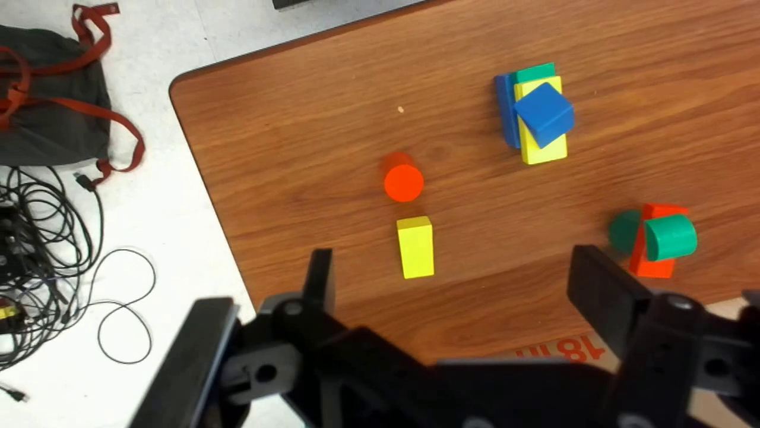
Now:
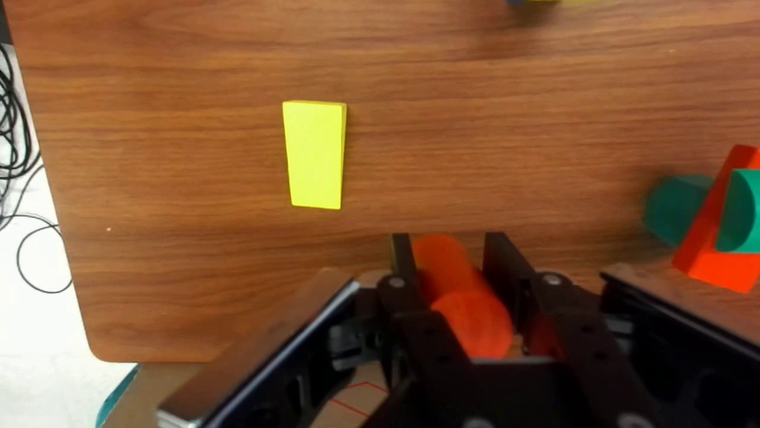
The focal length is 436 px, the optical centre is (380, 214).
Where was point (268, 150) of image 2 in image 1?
[383, 250]
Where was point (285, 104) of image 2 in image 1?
[399, 230]
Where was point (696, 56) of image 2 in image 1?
[617, 150]
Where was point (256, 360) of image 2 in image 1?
on the gripper
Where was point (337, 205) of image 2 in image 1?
[432, 273]
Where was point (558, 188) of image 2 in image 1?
[557, 233]
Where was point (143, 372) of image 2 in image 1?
hidden
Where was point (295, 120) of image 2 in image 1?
[406, 236]
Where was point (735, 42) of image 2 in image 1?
[635, 139]
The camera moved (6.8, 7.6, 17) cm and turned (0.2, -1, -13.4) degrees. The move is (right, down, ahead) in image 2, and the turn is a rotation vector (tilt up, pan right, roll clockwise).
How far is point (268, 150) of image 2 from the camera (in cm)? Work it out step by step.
Match in image 1: (383, 250)
Lens distortion: small
Without the rotation = (383, 250) rotated by (-0.2, 1, 13.4) degrees = (382, 252)
Parallax in x = 382 - 268 = 114 px
Pixels from centre = 382 - 380 = 2 px
Depth = (focal length * move right - pixels from centre * move ahead) / parallax = (436 * 6.8 - 2 * 17) / 114 = (2964.8 - 34) / 114 = 2930.8 / 114 = 25.7 cm
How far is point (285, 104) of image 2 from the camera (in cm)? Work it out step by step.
Match in image 1: (399, 230)
Lens distortion: small
Without the rotation = (399, 230) rotated by (-0.2, 1, 13.4) degrees = (402, 236)
Parallax in y = 236 - 104 = 132 px
Pixels from centre = 236 - 214 = 22 px
Depth = (focal length * move down - pixels from centre * move ahead) / parallax = (436 * 7.6 - 22 * 17) / 132 = (3313.6 - 374) / 132 = 2939.6 / 132 = 22.3 cm
